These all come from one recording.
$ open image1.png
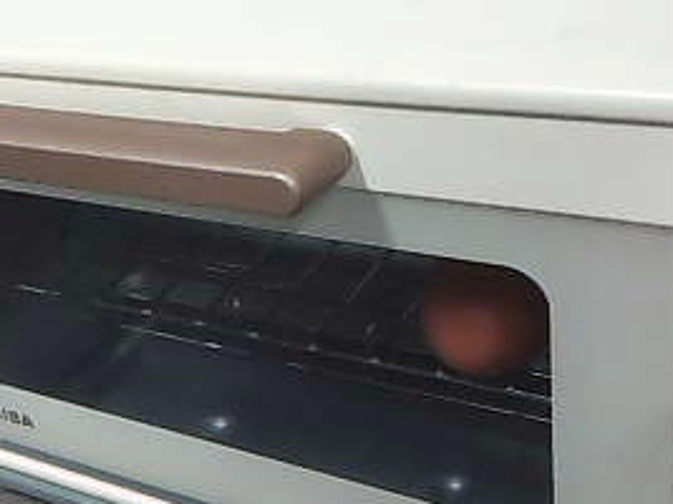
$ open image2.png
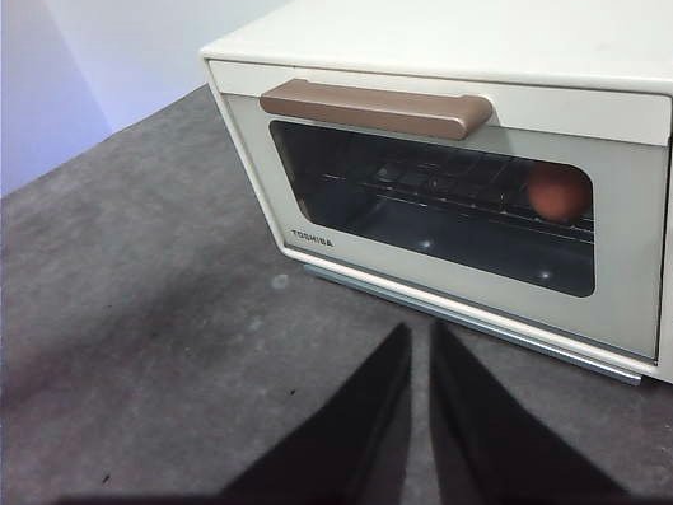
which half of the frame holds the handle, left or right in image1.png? Left.
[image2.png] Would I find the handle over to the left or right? Right.
